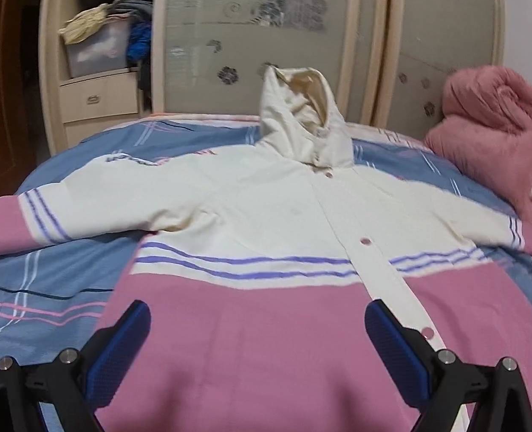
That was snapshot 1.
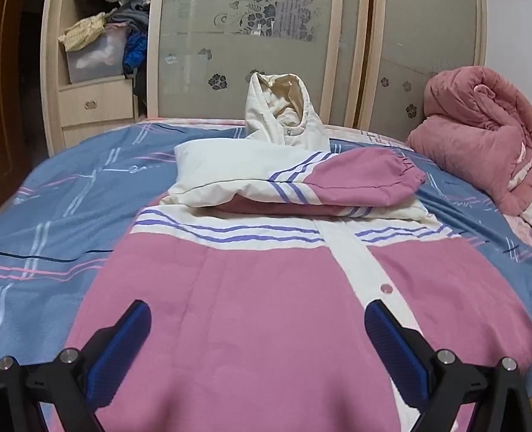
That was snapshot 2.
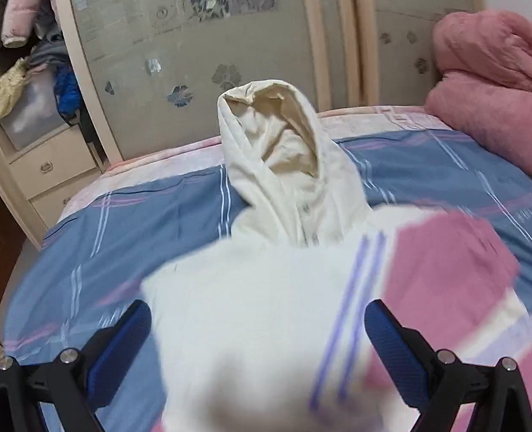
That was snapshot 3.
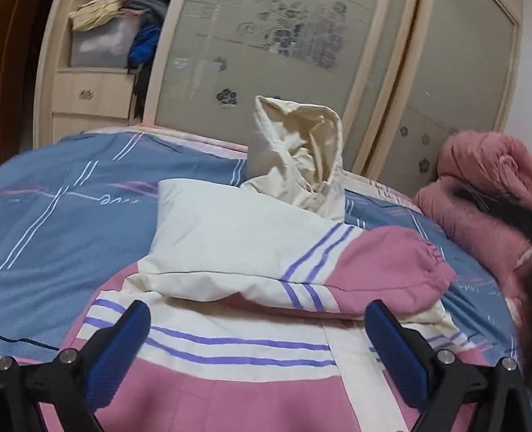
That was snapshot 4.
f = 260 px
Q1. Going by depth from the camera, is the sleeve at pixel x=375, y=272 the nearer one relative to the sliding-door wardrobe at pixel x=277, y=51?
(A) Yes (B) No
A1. (A)

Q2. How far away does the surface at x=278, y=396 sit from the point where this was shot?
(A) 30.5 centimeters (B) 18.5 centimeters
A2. (B)

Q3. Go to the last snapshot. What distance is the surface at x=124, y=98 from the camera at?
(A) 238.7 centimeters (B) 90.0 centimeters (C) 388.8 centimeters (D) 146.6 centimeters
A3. (B)

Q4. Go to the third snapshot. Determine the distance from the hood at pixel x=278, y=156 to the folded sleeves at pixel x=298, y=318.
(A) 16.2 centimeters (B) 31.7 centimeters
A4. (B)

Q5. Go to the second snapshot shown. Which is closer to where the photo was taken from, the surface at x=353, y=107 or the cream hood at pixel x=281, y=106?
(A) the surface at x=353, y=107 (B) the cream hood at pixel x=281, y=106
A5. (B)

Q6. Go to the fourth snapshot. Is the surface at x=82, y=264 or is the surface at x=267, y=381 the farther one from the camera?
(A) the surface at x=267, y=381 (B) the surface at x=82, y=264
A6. (B)

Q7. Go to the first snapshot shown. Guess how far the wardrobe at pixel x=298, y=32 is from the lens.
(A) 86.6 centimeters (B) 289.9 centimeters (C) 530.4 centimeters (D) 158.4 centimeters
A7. (A)

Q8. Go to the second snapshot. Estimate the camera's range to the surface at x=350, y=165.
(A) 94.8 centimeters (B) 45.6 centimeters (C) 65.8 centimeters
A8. (B)

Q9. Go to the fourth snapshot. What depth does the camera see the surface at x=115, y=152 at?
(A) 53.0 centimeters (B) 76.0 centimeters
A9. (A)

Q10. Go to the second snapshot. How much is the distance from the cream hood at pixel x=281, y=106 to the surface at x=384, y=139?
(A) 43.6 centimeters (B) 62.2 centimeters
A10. (B)

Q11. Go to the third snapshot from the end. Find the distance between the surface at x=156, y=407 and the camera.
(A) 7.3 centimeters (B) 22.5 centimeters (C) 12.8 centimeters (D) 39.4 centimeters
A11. (C)

